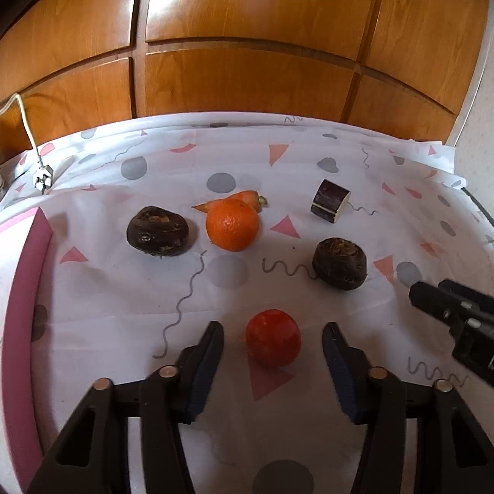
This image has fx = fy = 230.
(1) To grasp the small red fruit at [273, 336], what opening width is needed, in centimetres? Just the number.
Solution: 2.9
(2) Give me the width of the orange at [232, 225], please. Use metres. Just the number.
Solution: 0.039
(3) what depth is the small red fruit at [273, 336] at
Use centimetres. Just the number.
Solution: 11.2
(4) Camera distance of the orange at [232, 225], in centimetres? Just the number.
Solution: 15.4
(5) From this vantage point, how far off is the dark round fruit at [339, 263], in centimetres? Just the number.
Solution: 15.6
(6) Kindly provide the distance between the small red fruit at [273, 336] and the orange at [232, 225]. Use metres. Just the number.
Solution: 0.079
